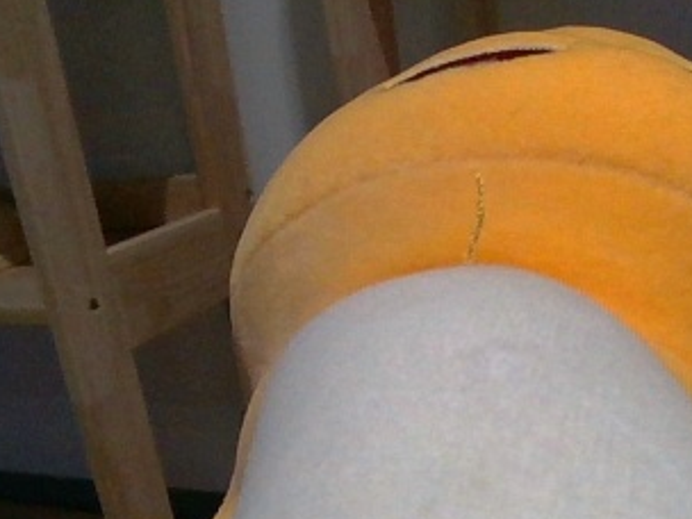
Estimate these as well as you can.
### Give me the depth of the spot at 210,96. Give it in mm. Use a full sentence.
The camera sees the spot at 210,96 at a depth of 856 mm.

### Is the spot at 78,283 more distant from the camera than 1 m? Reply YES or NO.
NO

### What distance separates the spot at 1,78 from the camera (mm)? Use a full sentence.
The spot at 1,78 has a depth from the camera of 677 mm.

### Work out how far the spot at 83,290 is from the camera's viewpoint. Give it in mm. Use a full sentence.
Relative to the camera, the spot at 83,290 sits at a depth of 723 mm.

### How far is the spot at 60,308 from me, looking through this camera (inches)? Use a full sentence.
The spot at 60,308 sits 28 in from the camera.

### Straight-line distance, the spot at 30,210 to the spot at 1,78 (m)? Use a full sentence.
distance from the spot at 30,210 to the spot at 1,78 is roughly 0.10 m

